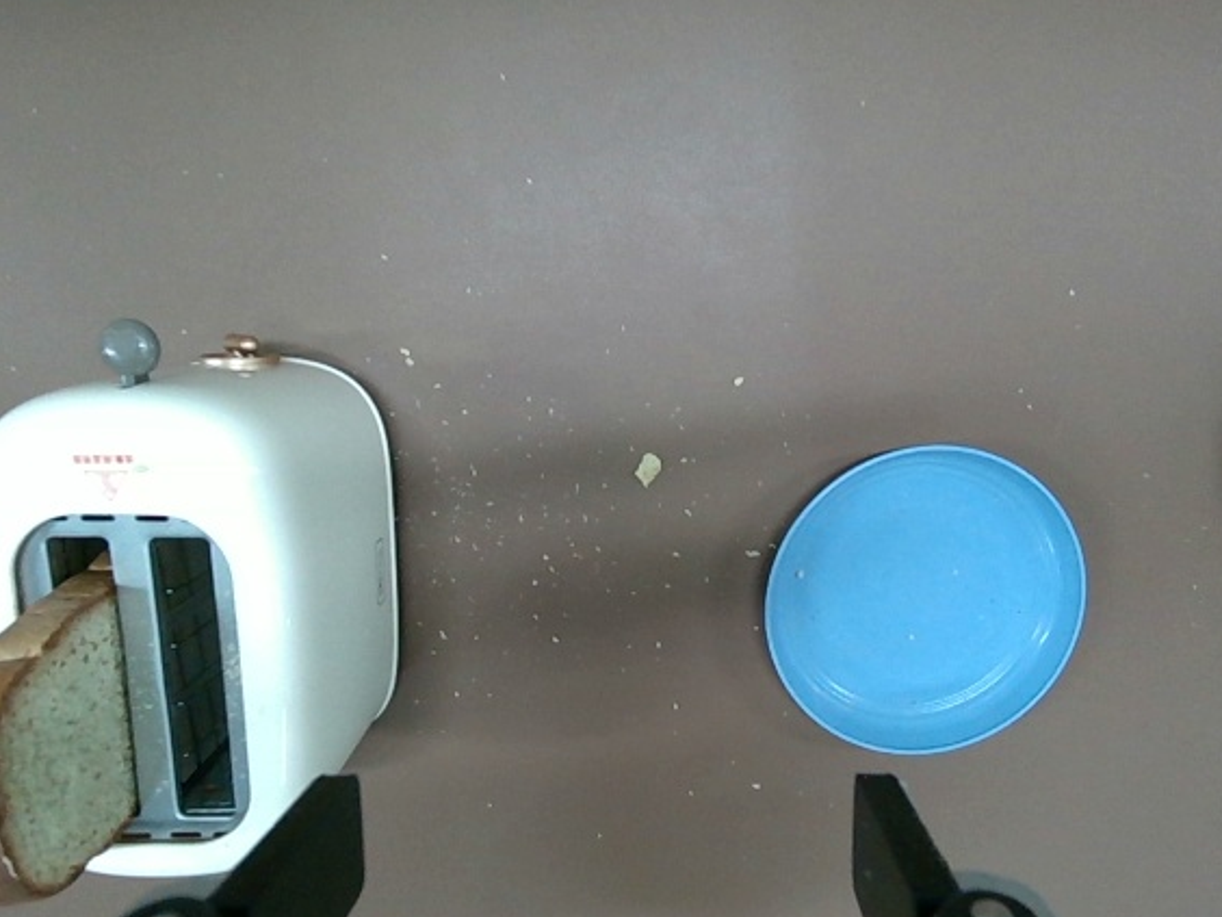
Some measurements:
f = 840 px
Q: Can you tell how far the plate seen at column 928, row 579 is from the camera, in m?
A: Looks like 0.524 metres.
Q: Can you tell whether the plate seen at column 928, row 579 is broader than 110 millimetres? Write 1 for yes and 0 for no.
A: 1
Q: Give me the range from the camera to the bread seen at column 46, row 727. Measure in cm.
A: Looks like 31.2 centimetres.
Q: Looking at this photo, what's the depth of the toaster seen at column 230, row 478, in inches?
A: Maybe 13.4 inches.
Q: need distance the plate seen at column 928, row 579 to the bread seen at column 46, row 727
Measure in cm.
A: It's about 45.1 centimetres.
